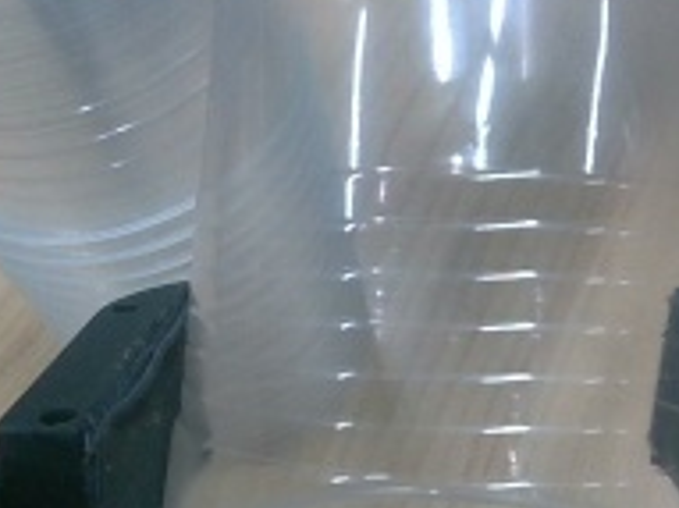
the spot at (37, 300) depth estimate: 13 centimeters
the spot at (165, 76) camera range: 11 centimeters
3D dist the spot at (30, 33) to the spot at (40, 357): 14 centimeters
nearest to cam (the spot at (40, 357)|the spot at (108, 428)): the spot at (108, 428)
true distance the spot at (15, 44) to the spot at (108, 428): 6 centimeters
measured depth of the spot at (30, 33): 10 centimeters
